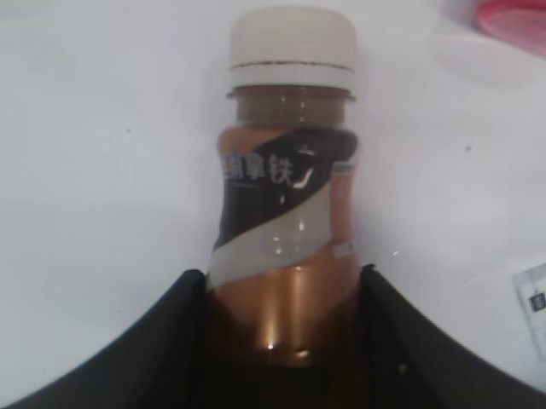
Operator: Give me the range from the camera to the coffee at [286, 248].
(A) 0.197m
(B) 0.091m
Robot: (B)
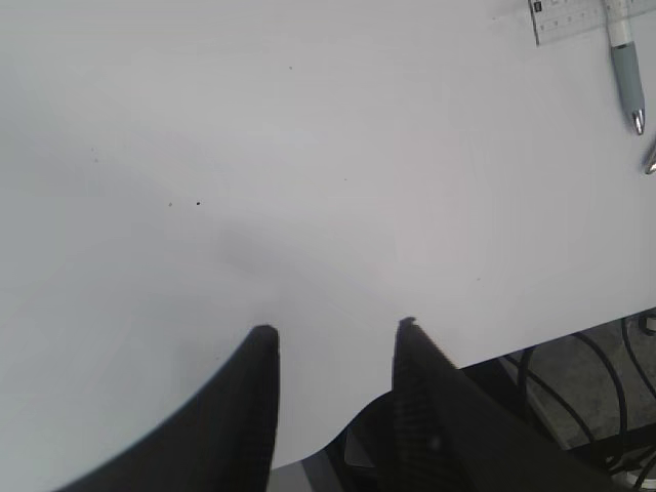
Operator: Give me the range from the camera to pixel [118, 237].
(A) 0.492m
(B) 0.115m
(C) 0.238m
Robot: (C)
